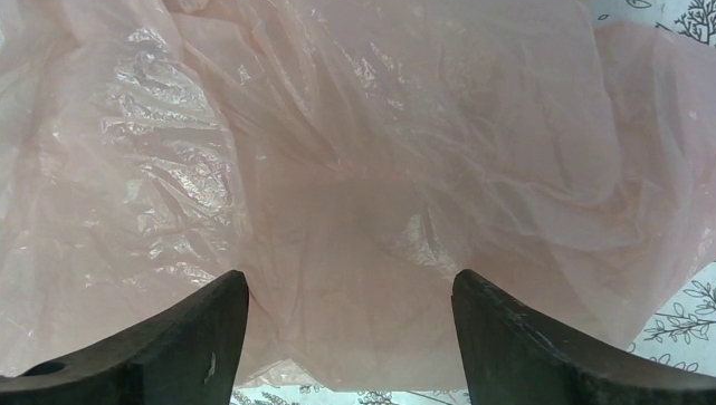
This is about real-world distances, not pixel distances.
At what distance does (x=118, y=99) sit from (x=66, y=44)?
1.64 inches

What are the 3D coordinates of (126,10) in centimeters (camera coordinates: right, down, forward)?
(-10.8, -9.0, 22.6)

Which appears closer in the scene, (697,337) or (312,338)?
(697,337)

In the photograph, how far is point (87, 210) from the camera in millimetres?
252

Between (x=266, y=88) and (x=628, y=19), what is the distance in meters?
0.14

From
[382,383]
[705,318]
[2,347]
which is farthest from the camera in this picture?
[2,347]

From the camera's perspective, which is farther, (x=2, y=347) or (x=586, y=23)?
(x=2, y=347)

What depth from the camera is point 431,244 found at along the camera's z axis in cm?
19.7

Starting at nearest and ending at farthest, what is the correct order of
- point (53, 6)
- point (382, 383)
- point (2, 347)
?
point (382, 383) → point (53, 6) → point (2, 347)

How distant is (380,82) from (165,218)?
0.12 m

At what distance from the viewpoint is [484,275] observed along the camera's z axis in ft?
0.63

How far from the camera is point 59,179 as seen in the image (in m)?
0.26

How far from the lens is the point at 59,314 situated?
10.15 inches

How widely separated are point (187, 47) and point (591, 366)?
0.677 feet

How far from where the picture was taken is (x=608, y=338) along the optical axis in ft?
0.59

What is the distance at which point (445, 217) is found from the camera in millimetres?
194

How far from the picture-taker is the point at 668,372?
71 millimetres

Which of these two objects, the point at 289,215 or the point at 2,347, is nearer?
the point at 289,215

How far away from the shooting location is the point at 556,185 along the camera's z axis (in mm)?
181

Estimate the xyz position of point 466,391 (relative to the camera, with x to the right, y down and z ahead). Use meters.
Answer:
(0.046, 0.079, 0.200)

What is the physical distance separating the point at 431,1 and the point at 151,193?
15.7 cm

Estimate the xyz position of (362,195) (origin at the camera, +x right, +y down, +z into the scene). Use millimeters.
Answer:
(2, -3, 203)

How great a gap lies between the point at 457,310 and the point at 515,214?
0.195 feet
